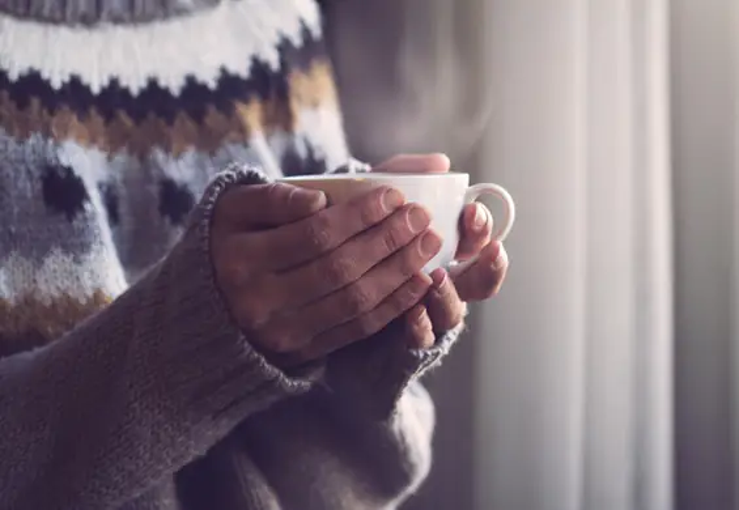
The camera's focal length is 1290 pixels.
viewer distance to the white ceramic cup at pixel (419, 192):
25.9in
